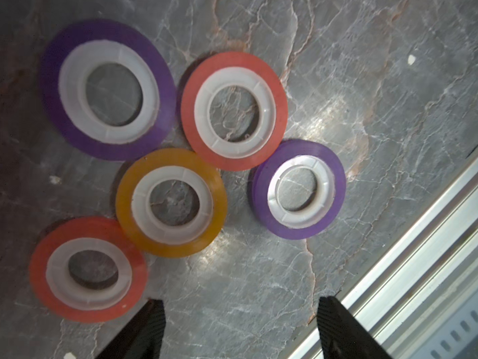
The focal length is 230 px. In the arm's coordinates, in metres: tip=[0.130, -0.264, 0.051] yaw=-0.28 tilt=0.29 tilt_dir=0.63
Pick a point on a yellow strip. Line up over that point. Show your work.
Yellow strip: at (164, 158)
Spot straight below the gripper: (229, 253)
Offset right in the image ≈ -0.033 m
Offset up in the image ≈ 0.055 m
Image right, in the arm's axes = (cos(yaw), sin(yaw)) = (cos(-0.28), sin(-0.28)) = (0.961, -0.276)
Image up, in the arm's axes = (-sin(yaw), cos(yaw)) = (0.276, 0.961)
Move = offset right × image right + offset up × image up = -0.033 × (0.961, -0.276) + 0.055 × (0.276, 0.961) = (-0.017, 0.062) m
New position = tip + move = (0.130, -0.264) + (-0.017, 0.062) = (0.113, -0.202) m
Distance to move = √((-0.017)² + 0.062²) = 0.064 m
Lined up already (within 0.02 m)? 0.064 ≥ 0.02, so no
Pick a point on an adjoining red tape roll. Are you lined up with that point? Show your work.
Adjoining red tape roll: at (227, 69)
Spot straight below the gripper: (229, 253)
Offset right in the image ≈ -0.001 m
Offset up in the image ≈ 0.093 m
Image right, in the arm's axes = (cos(yaw), sin(yaw)) = (cos(-0.28), sin(-0.28)) = (0.961, -0.276)
Image up, in the arm's axes = (-sin(yaw), cos(yaw)) = (0.276, 0.961)
Move = offset right × image right + offset up × image up = -0.001 × (0.961, -0.276) + 0.093 × (0.276, 0.961) = (0.025, 0.090) m
New position = tip + move = (0.130, -0.264) + (0.025, 0.090) = (0.155, -0.174) m
Distance to move = √(0.025² + 0.090²) = 0.093 m
Lined up (within 0.02 m)? 0.093 ≥ 0.02, so no
